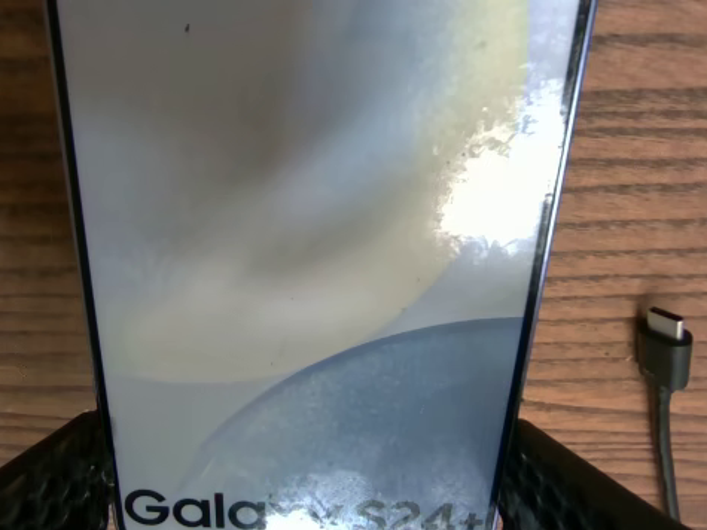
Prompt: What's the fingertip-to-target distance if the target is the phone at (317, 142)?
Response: Around 2.3 in.

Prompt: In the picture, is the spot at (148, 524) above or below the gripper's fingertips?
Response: Below.

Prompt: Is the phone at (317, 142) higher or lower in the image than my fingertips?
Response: Higher.

